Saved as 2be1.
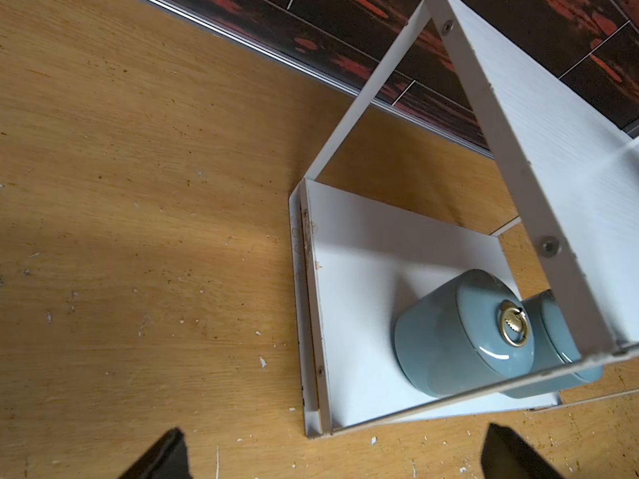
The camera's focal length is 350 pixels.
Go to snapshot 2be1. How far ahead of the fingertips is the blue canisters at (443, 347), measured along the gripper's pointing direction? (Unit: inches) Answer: The forward offset of the blue canisters at (443, 347) from the gripper's fingertips along the gripper's axis is 4.8 inches.
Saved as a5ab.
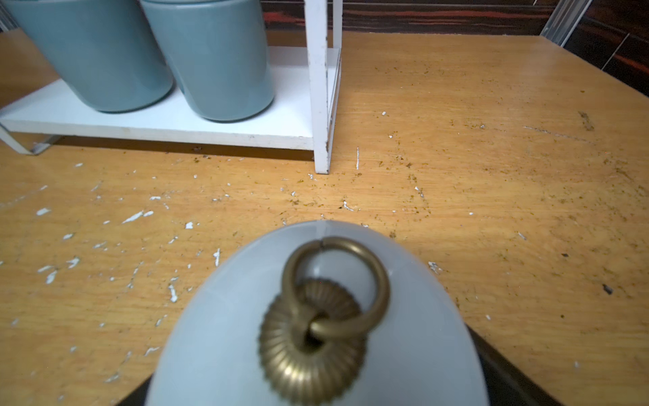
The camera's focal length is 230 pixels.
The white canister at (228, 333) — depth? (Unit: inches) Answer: Along the camera's viewing axis, the white canister at (228, 333) is 2.1 inches out.
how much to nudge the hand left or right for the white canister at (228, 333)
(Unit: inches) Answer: Compared with the fingertips, the white canister at (228, 333) sits off to the side by 1.0 inches to the left.
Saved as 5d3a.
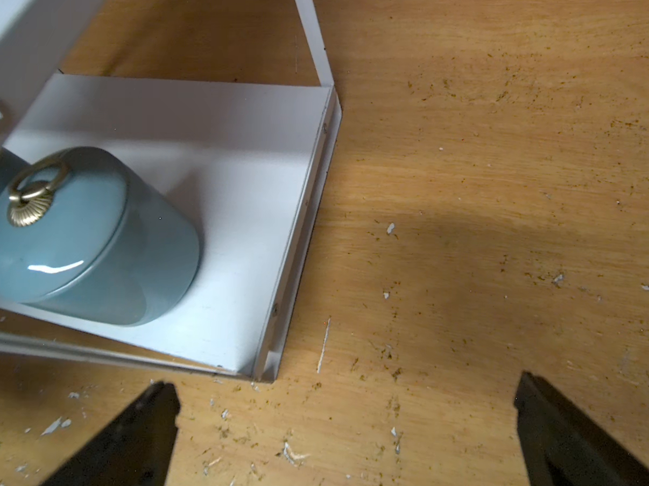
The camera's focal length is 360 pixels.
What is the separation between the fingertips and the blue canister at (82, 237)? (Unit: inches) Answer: The distance from the fingertips to the blue canister at (82, 237) is 5.4 inches.
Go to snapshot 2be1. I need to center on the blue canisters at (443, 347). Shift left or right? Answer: Relative to the gripper, the blue canisters at (443, 347) are on the right.
